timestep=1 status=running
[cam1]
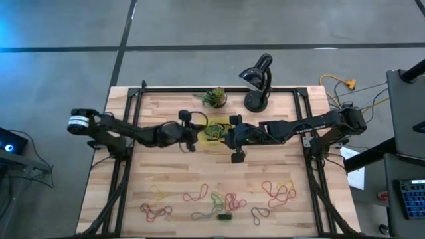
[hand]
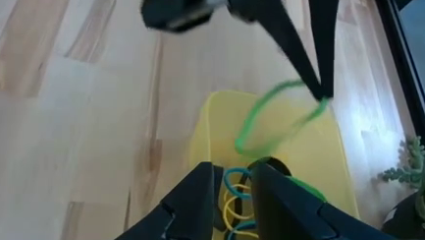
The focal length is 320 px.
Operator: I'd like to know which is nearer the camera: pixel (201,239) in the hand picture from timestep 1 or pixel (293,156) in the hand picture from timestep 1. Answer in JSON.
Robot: {"answer": "pixel (201,239) in the hand picture from timestep 1"}
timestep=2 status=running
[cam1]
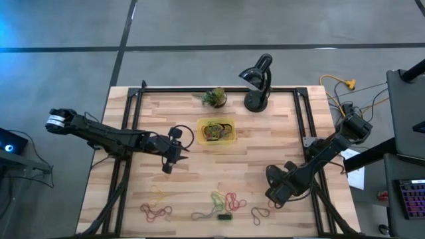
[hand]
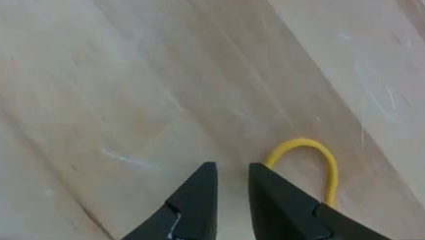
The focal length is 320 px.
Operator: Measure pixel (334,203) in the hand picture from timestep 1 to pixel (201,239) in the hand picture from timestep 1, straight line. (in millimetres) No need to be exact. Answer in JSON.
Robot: {"answer_mm": 237}
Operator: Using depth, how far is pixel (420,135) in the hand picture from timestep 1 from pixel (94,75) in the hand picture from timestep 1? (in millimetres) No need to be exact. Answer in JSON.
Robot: {"answer_mm": 403}
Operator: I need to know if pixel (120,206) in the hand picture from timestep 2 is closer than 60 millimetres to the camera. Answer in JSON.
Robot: {"answer": false}
